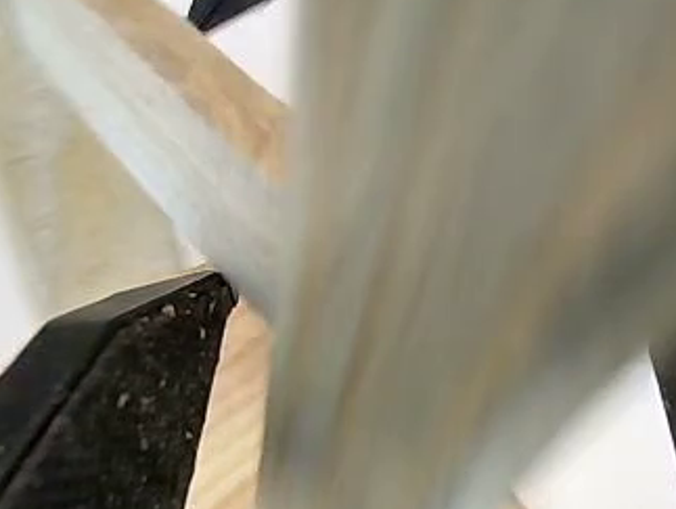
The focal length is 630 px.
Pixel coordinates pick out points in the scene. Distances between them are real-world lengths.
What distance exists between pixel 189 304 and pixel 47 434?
2.5 cm

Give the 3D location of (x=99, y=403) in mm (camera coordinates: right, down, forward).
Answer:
(-24, 15, 68)

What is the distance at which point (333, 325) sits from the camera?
0.076 m

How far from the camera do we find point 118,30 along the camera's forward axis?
0.097m

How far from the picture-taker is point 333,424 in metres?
0.084

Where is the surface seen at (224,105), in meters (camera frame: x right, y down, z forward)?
(-0.014, -0.019, 0.084)

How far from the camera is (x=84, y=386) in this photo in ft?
0.220

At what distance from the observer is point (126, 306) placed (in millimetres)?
79

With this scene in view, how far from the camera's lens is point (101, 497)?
0.068m

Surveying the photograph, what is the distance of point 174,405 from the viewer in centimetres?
8.1

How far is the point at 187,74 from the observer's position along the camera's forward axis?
0.090 m

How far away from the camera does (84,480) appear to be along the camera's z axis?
0.214 ft

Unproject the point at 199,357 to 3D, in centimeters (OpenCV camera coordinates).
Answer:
(-1.8, 1.3, 8.5)
